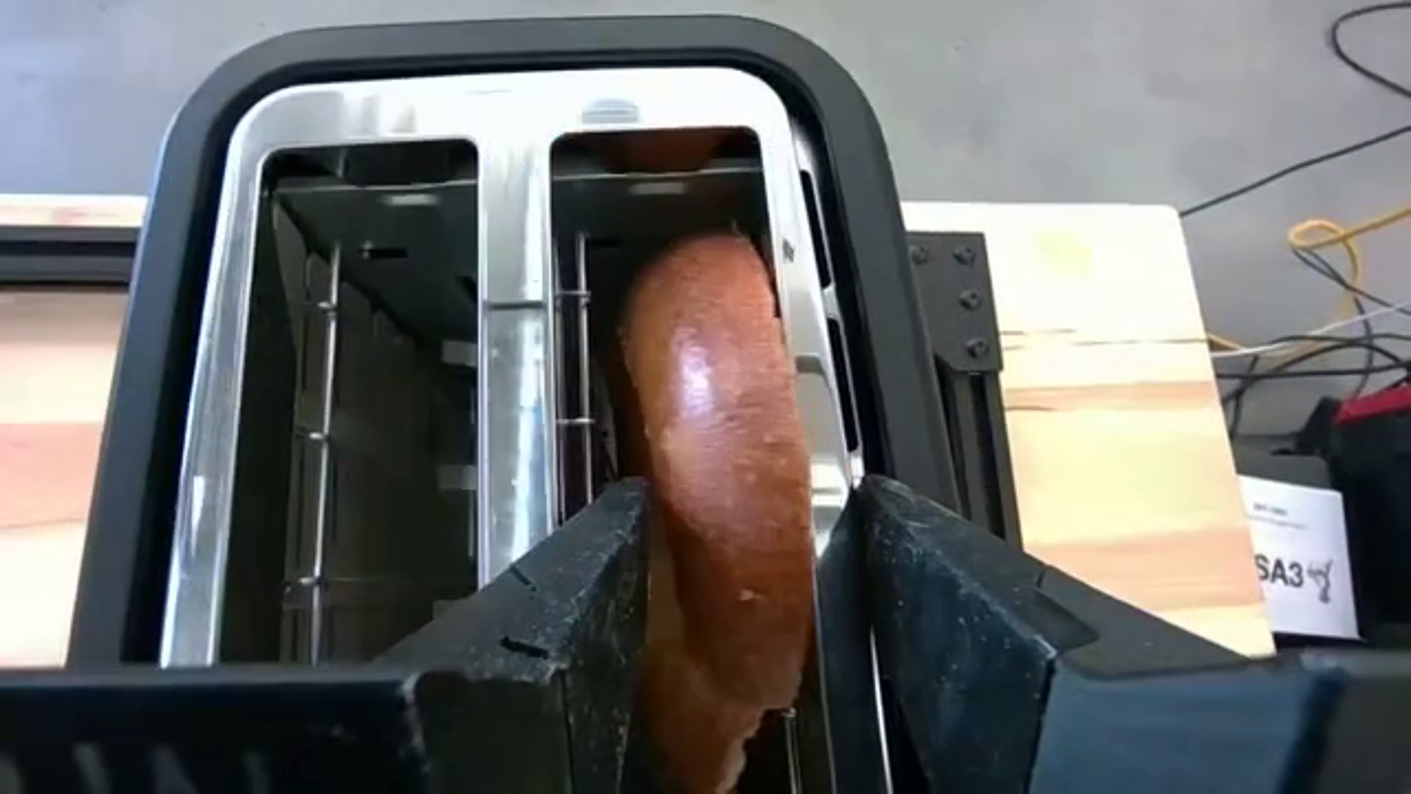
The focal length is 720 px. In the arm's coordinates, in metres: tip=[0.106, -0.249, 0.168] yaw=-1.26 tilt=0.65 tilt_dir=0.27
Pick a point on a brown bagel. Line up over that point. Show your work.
Brown bagel: at (717, 519)
Where the gripper would land: (772, 518)
Error right in the picture ≈ -0.009 m
Error up in the picture ≈ -0.001 m
Picture right, in the arm's axes = (cos(yaw), sin(yaw)) = (cos(-1.26), sin(-1.26)) = (0.306, -0.952)
Picture up, in the arm's axes = (-sin(yaw), cos(yaw)) = (0.952, 0.306)
Move = error right · picture right + error up · picture up = -0.009 · (0.306, -0.952) + (-0.001) · (0.952, 0.306) = (-0.004, 0.008) m
Goal = tip + move = (0.106, -0.249) + (-0.004, 0.008) = (0.102, -0.241) m
Length of the move = √((-0.004)² + 0.008²) = 0.009 m
Already lined up (within 0.02 m)? 0.009 < 0.02, so yes
